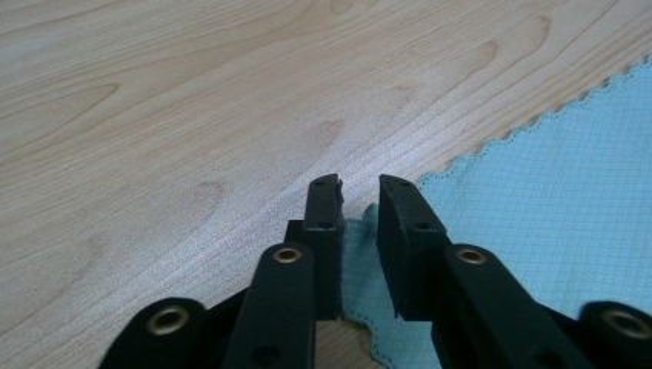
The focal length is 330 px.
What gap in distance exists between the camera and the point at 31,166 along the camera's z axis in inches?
4.72

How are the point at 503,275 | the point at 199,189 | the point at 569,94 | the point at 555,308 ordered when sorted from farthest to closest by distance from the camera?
the point at 569,94 → the point at 199,189 → the point at 555,308 → the point at 503,275

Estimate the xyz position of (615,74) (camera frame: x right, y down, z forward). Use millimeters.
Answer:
(126, -48, 144)

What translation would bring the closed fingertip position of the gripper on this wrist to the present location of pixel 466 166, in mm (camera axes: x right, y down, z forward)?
(43, -14, 10)

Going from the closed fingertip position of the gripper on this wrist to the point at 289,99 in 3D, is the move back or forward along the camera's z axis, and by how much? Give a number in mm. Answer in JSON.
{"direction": "forward", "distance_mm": 22}

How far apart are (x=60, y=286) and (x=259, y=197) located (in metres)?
0.067

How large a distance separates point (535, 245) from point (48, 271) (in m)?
0.159

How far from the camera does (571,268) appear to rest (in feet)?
0.358

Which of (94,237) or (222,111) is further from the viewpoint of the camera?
(222,111)

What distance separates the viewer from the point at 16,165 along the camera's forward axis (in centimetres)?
12.0

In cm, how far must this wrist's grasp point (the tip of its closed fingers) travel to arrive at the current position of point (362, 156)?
2.2

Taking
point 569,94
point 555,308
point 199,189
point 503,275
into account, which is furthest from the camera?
point 569,94

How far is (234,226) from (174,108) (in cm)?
5.7

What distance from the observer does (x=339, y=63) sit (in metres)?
0.143

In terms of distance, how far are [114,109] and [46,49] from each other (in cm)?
4.8

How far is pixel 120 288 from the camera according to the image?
0.103m

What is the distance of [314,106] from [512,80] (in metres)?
0.086

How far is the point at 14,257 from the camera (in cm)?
10.7

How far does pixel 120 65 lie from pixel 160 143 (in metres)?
0.046

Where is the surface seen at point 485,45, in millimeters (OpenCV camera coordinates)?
(72, -63, 150)

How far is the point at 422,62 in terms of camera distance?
145mm

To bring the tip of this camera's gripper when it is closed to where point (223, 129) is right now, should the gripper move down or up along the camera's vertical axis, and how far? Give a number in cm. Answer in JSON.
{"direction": "up", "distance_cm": 2.9}

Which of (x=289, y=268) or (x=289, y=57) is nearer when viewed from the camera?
(x=289, y=268)

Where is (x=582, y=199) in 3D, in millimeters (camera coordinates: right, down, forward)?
(92, 5, 119)

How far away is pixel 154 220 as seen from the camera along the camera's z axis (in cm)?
11.3

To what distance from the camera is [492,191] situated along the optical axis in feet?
0.393
